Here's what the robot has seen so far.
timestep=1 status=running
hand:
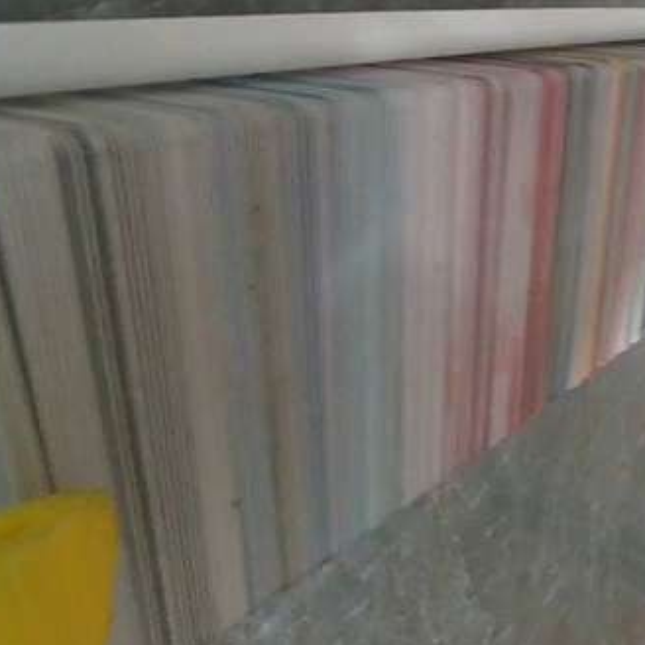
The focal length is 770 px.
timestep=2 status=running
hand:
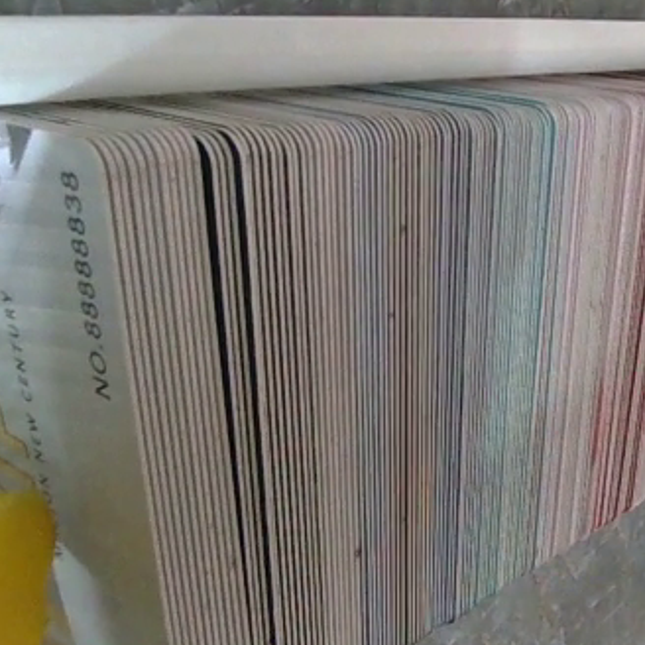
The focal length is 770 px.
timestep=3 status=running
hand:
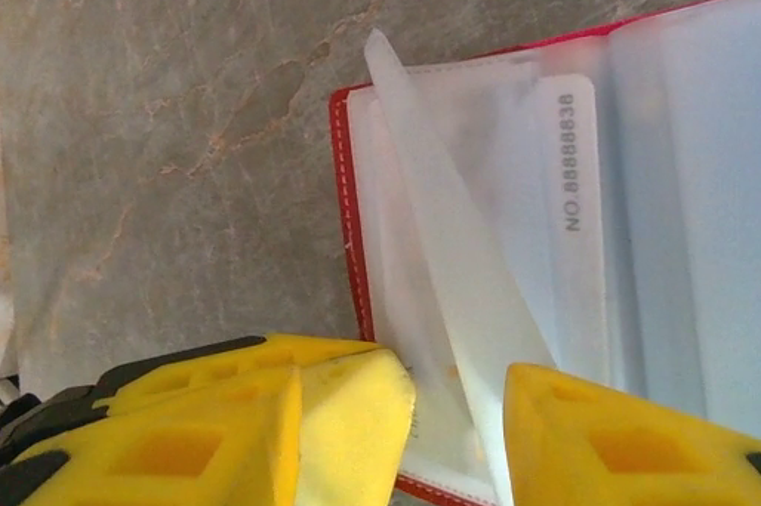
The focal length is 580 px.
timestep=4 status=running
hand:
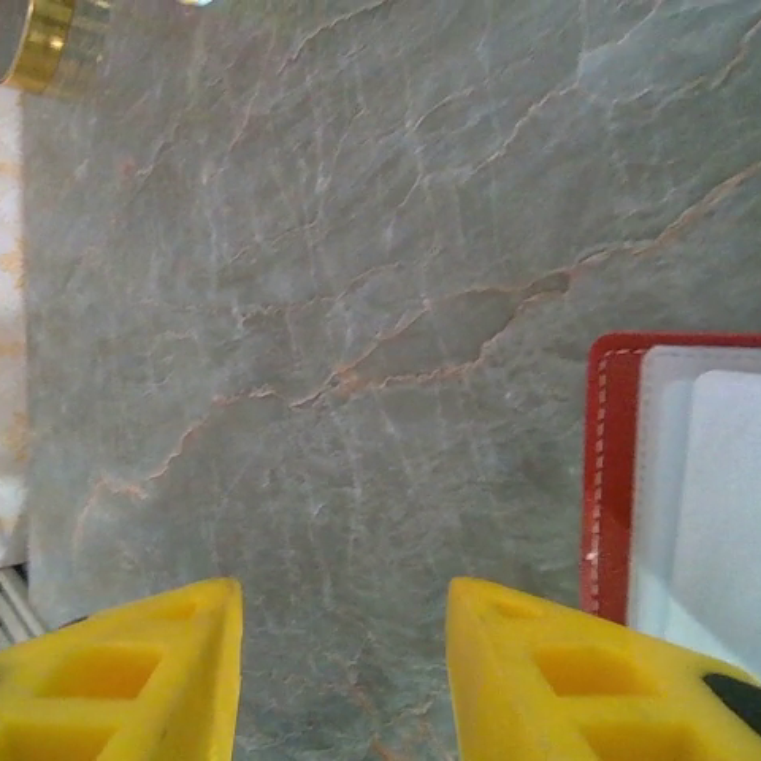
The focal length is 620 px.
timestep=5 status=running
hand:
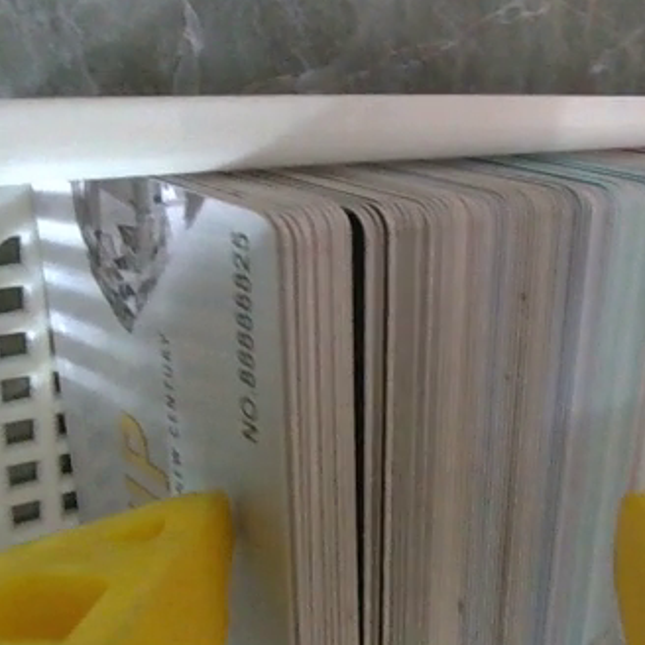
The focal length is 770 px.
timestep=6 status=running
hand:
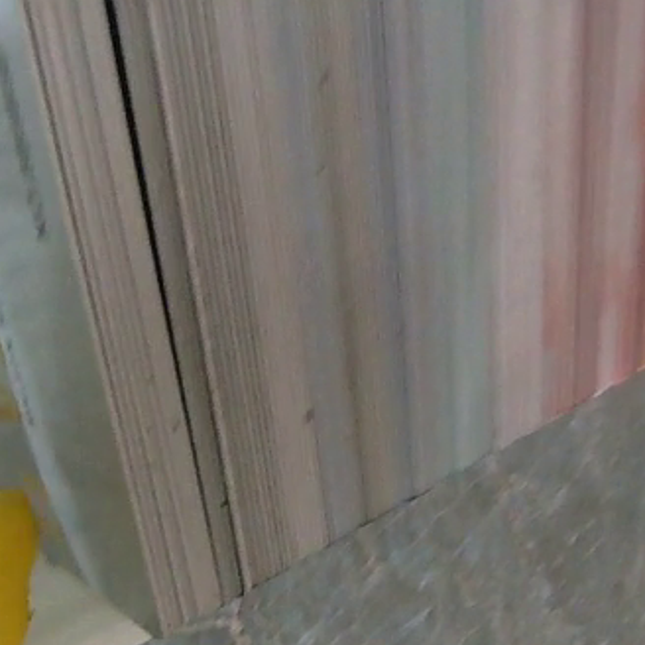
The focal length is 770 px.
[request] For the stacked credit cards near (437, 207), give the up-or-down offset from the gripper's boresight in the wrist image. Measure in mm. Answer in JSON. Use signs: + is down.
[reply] {"down_mm": -27}
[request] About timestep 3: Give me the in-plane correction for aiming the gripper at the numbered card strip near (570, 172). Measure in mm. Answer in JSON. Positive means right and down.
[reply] {"right_mm": 29, "down_mm": -28}
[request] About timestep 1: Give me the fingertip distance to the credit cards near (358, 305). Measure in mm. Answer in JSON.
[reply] {"answer_mm": 41}
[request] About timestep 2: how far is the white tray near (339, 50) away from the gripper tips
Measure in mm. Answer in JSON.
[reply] {"answer_mm": 60}
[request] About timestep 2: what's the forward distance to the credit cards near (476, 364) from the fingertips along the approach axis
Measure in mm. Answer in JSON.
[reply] {"answer_mm": 22}
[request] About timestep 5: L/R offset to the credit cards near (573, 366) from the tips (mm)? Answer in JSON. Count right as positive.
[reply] {"right_mm": 20}
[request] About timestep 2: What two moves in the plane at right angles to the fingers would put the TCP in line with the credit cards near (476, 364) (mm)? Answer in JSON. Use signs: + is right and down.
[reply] {"right_mm": 7, "down_mm": -9}
